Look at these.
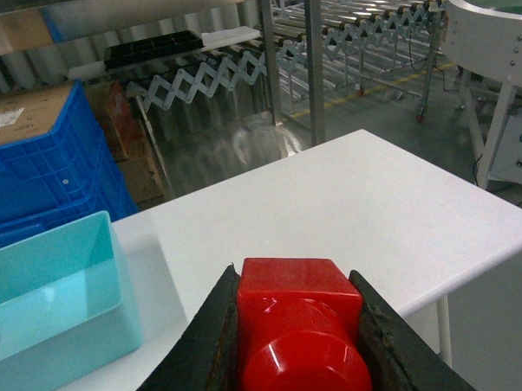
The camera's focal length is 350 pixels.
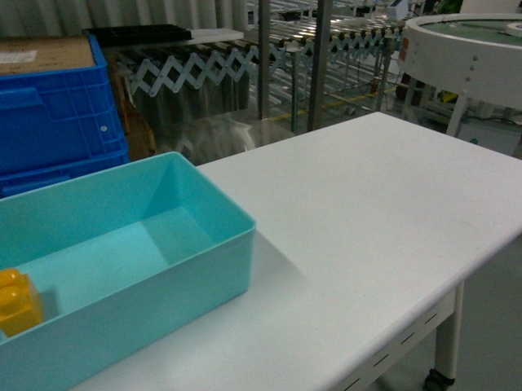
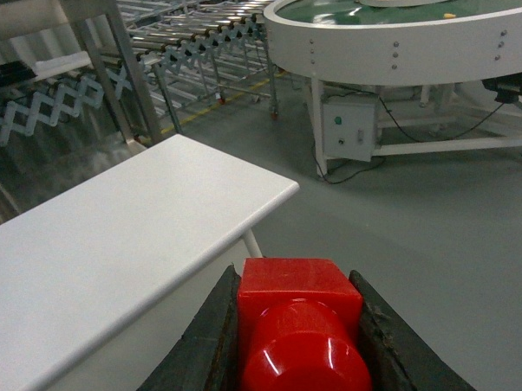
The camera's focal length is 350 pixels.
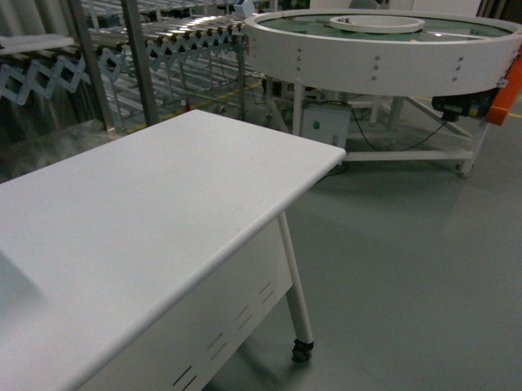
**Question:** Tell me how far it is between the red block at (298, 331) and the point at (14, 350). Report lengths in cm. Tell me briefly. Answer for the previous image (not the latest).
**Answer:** ~62 cm

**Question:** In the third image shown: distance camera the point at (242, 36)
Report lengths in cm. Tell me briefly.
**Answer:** Roughly 233 cm.

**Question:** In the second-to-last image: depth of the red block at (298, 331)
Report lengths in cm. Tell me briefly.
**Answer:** It's roughly 7 cm from the lens.

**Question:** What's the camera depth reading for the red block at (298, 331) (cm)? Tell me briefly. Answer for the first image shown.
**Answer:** Looks like 7 cm.

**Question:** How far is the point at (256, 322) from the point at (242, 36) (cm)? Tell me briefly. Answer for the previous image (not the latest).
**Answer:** Around 250 cm, point to point.

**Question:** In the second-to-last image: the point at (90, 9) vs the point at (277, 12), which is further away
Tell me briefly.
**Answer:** That's the point at (277, 12).

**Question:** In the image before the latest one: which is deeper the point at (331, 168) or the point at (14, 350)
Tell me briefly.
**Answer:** The point at (331, 168) is farther.

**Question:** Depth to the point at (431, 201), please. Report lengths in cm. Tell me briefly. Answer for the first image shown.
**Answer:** Approximately 66 cm.

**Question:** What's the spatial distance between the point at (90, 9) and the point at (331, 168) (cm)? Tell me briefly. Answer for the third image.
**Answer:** Roughly 146 cm.

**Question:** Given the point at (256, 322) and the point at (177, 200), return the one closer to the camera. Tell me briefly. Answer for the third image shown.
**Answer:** Closer: the point at (256, 322)

